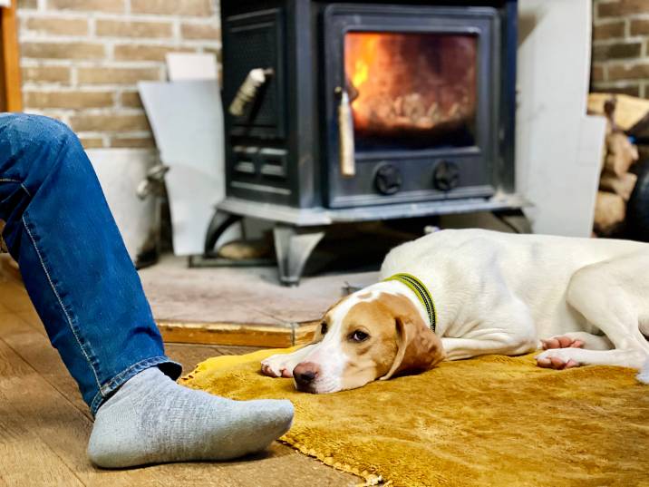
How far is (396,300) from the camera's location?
2168 millimetres

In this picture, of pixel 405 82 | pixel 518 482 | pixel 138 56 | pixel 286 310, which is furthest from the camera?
pixel 138 56

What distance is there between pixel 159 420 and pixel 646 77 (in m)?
3.02

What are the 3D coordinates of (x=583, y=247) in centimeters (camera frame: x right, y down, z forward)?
(69, 1, 257)

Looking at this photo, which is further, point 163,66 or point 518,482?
point 163,66

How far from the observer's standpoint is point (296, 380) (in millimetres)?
2064

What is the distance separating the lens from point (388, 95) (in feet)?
10.8

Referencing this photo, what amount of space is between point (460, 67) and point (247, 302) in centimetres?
116

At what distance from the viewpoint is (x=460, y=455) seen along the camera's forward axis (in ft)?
5.54

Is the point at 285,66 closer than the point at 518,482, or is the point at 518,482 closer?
the point at 518,482

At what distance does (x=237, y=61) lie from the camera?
3.46 m

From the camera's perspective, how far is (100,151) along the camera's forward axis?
3508 millimetres

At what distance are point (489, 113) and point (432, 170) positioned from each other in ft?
1.03

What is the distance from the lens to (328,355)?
209 centimetres

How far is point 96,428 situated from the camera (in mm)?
1712

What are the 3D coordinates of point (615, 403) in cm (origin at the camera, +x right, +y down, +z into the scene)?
(60, 33, 200)

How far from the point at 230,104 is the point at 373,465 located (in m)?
2.13

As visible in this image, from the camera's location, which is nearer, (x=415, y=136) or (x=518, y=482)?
(x=518, y=482)

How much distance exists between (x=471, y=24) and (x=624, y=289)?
1324mm

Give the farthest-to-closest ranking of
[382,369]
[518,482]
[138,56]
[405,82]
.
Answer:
[138,56]
[405,82]
[382,369]
[518,482]

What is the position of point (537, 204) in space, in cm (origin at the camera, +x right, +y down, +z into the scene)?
(84, -15, 384)

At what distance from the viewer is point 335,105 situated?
314cm

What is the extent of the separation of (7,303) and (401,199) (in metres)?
1.36
